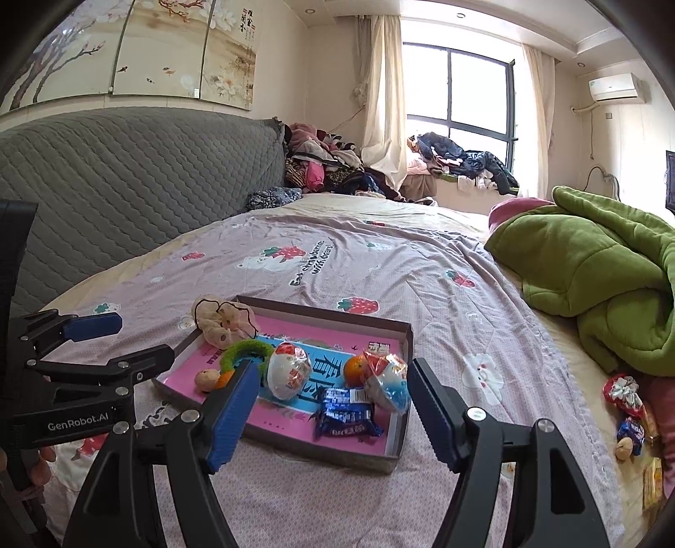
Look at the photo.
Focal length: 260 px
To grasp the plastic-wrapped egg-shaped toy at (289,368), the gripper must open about 0.046 meters.
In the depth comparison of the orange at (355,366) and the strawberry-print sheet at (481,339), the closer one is the orange.
